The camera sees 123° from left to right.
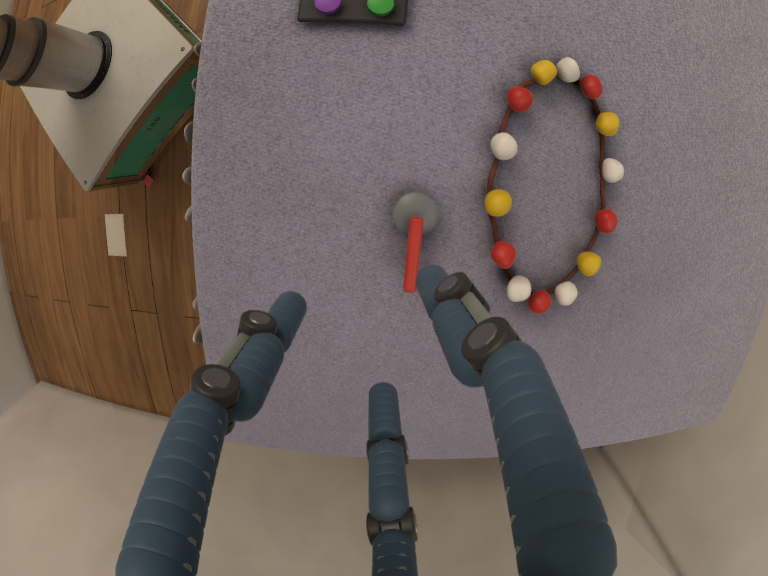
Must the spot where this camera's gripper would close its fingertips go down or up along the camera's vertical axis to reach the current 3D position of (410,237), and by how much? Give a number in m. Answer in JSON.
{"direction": "up", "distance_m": 0.073}

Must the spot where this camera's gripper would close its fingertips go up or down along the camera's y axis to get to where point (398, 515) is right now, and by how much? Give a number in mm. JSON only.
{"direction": "down", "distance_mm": 59}

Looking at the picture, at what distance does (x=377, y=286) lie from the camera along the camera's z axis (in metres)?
0.386

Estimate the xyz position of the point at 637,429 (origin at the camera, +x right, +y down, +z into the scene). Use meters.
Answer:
(0.449, 0.251, 0.486)

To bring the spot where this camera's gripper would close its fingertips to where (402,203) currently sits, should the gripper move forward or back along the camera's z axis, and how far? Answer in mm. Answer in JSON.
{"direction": "forward", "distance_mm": 172}

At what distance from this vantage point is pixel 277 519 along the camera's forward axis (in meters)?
0.967

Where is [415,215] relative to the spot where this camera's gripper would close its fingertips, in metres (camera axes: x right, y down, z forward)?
(0.038, -0.095, 0.175)

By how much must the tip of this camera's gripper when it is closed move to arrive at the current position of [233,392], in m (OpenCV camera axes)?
(-0.034, 0.004, -0.076)

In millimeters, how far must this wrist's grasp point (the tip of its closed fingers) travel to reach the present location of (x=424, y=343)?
255

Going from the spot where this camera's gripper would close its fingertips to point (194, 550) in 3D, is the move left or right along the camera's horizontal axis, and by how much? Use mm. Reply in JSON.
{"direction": "left", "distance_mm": 29}

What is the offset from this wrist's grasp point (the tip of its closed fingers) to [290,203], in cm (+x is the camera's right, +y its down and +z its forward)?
(-8.9, -11.2, 18.9)

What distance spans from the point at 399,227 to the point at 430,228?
0.031 metres

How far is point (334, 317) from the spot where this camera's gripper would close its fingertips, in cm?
23.7

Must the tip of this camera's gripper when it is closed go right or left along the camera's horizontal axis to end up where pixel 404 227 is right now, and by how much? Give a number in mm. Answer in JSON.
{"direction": "right", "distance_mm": 27}

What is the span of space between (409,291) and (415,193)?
0.096m

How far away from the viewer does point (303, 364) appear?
417mm

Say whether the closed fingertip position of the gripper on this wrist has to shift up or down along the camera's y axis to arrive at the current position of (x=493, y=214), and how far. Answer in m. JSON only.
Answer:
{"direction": "up", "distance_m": 0.097}

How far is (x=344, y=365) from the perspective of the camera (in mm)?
418

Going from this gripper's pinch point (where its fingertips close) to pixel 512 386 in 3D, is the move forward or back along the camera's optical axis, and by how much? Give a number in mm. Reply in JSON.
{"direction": "back", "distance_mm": 96}
